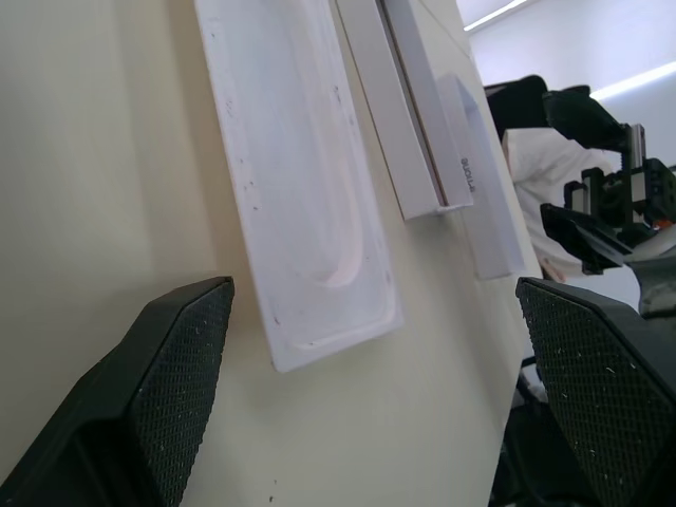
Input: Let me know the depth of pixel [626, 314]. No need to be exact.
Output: around 0.07 metres
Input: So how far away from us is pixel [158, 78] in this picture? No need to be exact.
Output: around 0.11 metres
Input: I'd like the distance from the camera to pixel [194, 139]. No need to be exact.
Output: around 0.12 metres
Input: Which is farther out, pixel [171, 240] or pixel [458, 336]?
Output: pixel [458, 336]
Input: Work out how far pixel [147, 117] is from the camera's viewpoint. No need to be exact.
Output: around 0.11 metres
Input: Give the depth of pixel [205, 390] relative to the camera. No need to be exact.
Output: around 0.08 metres
